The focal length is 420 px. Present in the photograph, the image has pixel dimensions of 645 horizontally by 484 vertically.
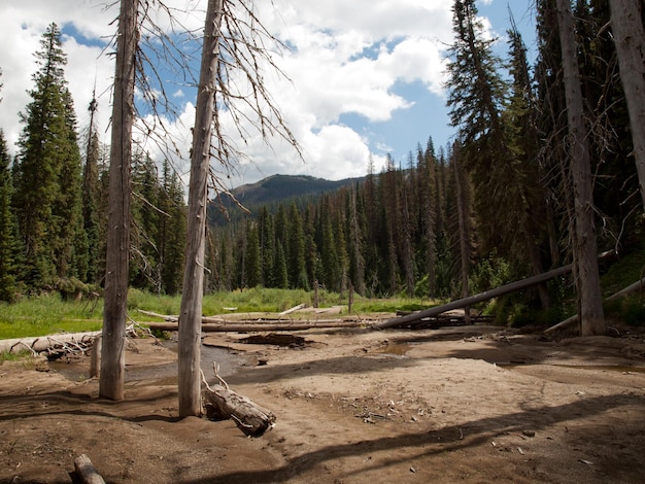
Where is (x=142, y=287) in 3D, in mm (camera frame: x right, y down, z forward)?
(-21519, 5488, 50125)

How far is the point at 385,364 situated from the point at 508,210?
11748mm

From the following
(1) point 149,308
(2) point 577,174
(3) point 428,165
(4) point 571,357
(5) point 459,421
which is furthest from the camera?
(3) point 428,165

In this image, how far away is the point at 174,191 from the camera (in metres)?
8.04

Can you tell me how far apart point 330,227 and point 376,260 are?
1125cm

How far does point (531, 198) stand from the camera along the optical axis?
1889 centimetres

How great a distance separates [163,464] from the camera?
170 inches

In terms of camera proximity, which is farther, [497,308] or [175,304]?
[175,304]

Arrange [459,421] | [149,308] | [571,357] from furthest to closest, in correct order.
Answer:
[149,308], [571,357], [459,421]

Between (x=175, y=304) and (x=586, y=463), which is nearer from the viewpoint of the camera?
(x=586, y=463)

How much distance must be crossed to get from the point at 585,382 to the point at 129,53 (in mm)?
10029

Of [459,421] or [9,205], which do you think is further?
[9,205]

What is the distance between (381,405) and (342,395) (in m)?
0.99

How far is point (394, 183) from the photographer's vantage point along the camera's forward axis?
228ft

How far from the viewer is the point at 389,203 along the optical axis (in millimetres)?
71688

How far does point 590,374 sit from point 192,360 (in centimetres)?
760

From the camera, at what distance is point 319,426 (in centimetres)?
573

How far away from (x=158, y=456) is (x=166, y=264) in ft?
185

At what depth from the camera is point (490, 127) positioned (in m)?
19.7

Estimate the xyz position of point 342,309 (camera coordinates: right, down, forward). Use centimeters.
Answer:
(171, 573, 3556)

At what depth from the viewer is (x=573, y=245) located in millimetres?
13141

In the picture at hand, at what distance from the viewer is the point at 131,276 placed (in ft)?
147

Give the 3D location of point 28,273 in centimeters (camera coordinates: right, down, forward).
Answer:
(-2152, 230, 3064)
